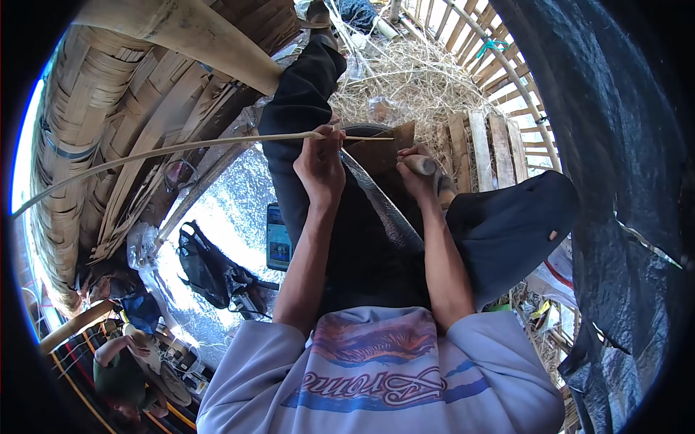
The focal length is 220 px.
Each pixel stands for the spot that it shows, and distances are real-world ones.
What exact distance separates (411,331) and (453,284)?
115mm

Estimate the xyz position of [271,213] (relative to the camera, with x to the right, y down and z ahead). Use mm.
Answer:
(-218, 1, 545)

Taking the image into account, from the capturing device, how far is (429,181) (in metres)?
0.409

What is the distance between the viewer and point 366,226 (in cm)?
46.0

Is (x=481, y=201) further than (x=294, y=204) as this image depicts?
Yes

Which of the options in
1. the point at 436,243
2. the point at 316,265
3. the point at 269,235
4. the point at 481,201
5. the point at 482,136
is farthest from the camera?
the point at 482,136

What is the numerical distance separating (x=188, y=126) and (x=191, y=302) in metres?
0.639

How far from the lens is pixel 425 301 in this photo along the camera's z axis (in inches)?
14.67

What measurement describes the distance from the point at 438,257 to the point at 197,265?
0.676 meters

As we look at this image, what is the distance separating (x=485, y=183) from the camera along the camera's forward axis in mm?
740

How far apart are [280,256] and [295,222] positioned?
8.30 inches

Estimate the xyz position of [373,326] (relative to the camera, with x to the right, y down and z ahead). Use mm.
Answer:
(27, 170, 303)

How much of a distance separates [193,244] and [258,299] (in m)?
0.268

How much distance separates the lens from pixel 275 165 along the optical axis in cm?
35.6

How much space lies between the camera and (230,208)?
566 mm

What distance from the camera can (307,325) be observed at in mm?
337

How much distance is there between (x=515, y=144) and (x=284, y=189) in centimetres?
96.1

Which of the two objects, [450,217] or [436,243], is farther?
[450,217]

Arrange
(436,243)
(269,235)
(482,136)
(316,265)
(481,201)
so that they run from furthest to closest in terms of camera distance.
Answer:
(482,136)
(269,235)
(481,201)
(436,243)
(316,265)

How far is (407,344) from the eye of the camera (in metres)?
0.257

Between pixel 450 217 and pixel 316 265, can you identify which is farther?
pixel 450 217

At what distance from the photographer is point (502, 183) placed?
751 mm

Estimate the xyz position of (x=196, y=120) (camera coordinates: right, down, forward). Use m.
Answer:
(-0.391, -0.229, 0.408)
